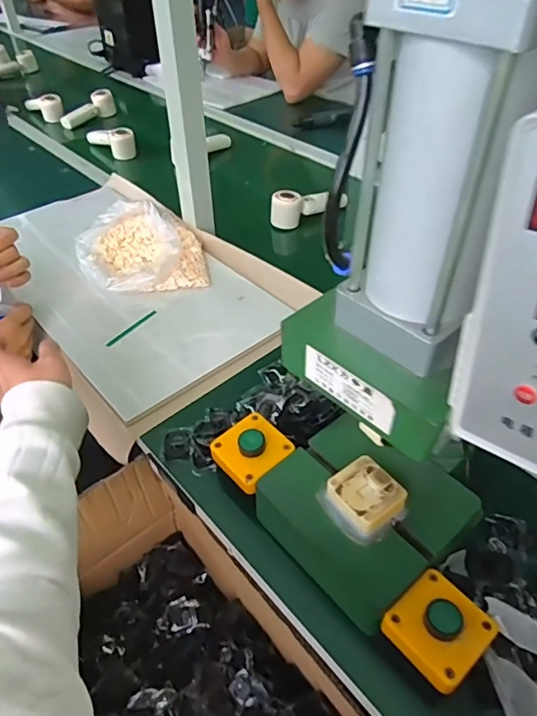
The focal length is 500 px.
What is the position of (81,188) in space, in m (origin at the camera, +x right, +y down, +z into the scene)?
(-0.408, -0.372, 1.098)

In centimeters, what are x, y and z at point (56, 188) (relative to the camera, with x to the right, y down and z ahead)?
(-45.4, -36.4, 107.6)

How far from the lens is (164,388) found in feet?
2.166

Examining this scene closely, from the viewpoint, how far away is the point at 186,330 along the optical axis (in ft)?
2.385

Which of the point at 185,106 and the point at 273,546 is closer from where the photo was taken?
the point at 273,546

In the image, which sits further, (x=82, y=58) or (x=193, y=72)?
(x=82, y=58)

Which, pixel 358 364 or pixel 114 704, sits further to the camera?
pixel 114 704

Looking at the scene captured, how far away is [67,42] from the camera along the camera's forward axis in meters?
1.880

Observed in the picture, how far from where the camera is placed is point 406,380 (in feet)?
0.964

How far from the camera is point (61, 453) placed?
1.388ft

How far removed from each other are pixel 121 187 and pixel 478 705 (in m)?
1.007

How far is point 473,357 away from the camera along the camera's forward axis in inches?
9.35

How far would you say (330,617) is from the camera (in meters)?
0.459

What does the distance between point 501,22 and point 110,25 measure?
1.837 meters

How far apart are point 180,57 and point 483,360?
660 mm

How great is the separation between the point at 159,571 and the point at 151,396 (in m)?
0.269

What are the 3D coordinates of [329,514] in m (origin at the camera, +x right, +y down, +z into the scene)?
(0.056, 0.146, 0.468)

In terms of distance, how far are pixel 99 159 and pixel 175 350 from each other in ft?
2.511

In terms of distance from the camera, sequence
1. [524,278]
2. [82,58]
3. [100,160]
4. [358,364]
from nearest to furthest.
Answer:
[524,278]
[358,364]
[100,160]
[82,58]

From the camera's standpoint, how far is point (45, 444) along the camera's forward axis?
1.374 feet

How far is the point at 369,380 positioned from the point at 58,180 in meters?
1.038

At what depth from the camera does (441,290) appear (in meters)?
0.267

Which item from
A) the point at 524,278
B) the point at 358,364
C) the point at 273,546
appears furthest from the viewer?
the point at 273,546
